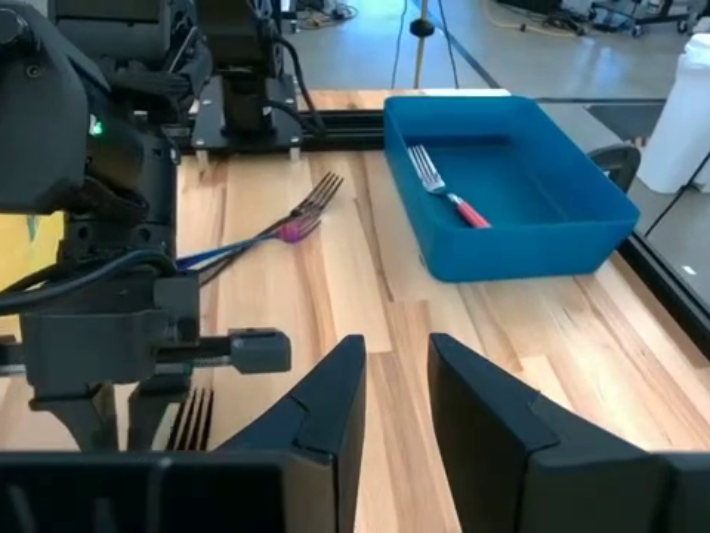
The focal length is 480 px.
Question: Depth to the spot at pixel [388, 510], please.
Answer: 28.2 cm.

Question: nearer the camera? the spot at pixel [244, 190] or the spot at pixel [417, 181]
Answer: The spot at pixel [417, 181].

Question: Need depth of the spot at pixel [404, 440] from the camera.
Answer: 31.5 cm.

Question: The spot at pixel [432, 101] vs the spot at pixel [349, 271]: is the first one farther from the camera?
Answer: Yes.

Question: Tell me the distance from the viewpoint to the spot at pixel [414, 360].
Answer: 36.5 cm.

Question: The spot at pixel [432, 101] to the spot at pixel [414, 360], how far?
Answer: 34.1 cm.

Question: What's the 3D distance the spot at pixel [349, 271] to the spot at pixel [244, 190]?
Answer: 16.9 cm.

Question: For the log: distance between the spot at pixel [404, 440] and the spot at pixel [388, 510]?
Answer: 4.7 cm.

